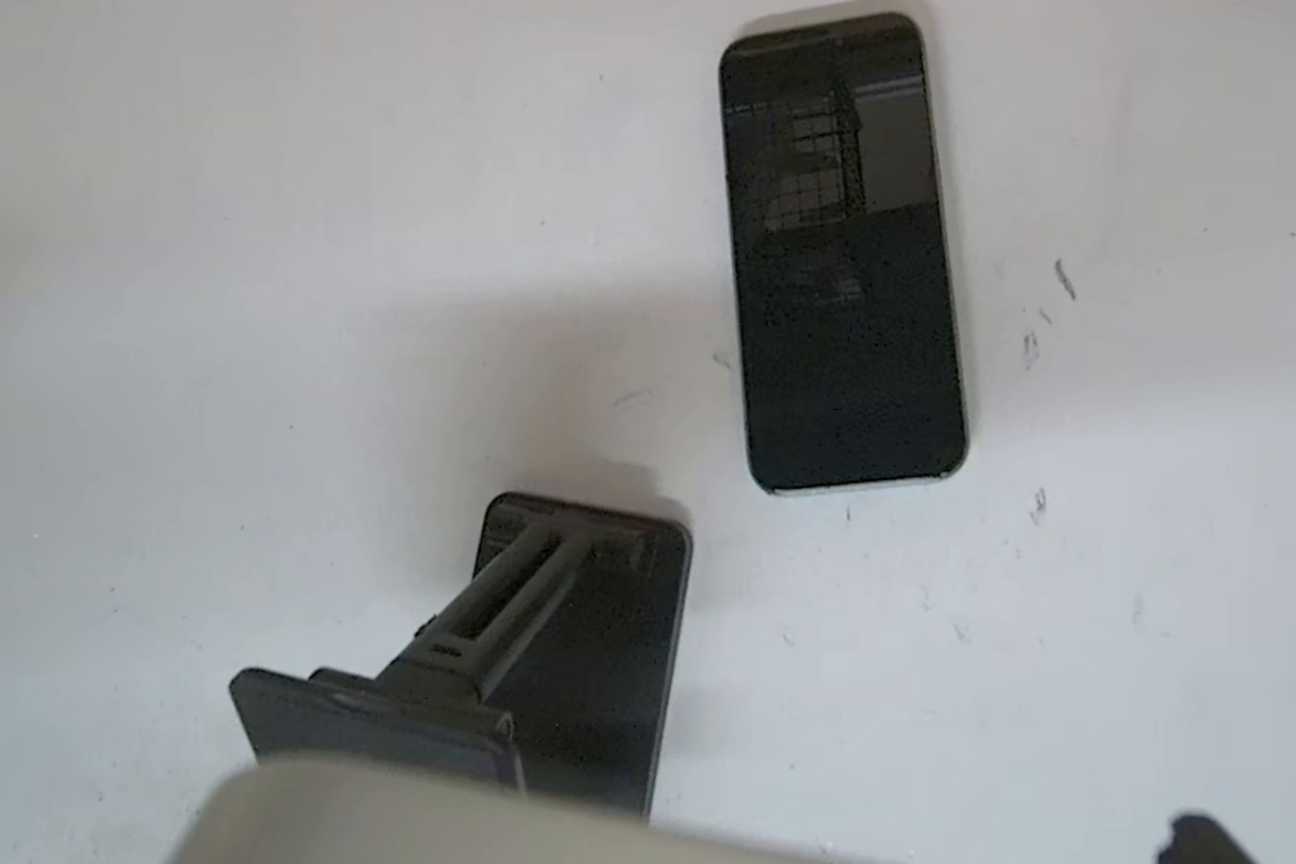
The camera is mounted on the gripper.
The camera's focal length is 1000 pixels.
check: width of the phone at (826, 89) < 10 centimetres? yes
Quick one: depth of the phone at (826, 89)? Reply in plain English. Maybe 34.3 centimetres.
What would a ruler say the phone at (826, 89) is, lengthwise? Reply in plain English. Estimated 14.5 centimetres.
